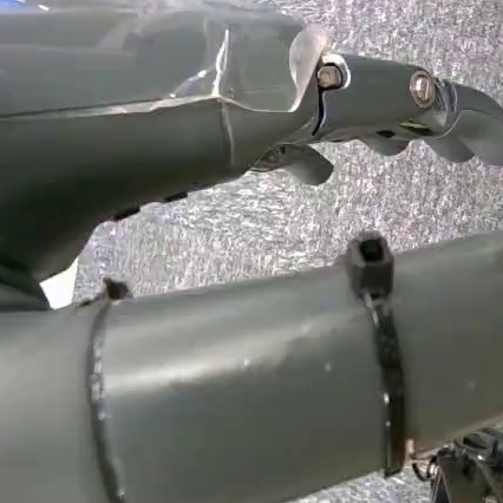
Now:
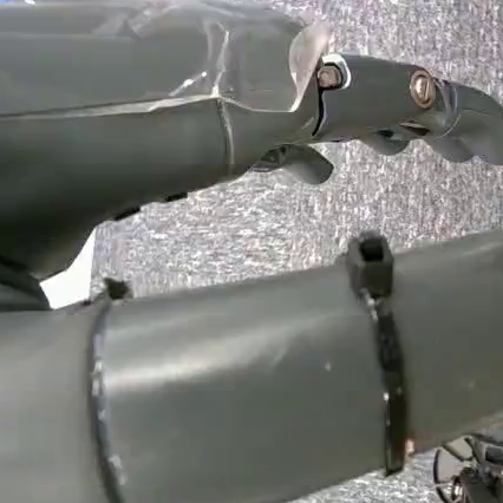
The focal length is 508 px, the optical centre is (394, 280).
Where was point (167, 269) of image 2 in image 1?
[162, 221]
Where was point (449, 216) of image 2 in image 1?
[451, 198]
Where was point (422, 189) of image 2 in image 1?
[427, 168]
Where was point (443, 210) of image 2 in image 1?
[446, 192]
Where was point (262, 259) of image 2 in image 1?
[260, 221]
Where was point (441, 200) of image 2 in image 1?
[445, 181]
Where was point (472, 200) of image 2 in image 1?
[477, 184]
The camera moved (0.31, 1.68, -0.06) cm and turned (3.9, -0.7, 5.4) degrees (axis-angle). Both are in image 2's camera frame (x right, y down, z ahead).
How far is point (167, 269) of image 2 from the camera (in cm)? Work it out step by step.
Same point in image 1: (162, 221)
Lens distortion: small
With the camera's turn undone = (162, 221) rotated by (-3.9, 0.7, -5.4) degrees = (168, 278)
Shift in y = 278 - 269 = 9 px, too small to triangulate
Depth ≈ 103.8 cm
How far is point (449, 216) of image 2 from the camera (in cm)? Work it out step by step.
Same point in image 1: (451, 198)
Lens distortion: small
With the camera's turn undone = (451, 198) rotated by (-3.9, 0.7, -5.4) degrees = (450, 228)
Shift in y = 228 - 216 = 12 px
Pixels from centre = 228 - 280 = -52 px
Depth = (focal length × move down - pixels from centre × move ahead) / shift = (508 × 1.68 - (-52) × (-0.06)) / 12 = (853.44 - 3.12) / 12 = 850.32 / 12 = 70.9 cm
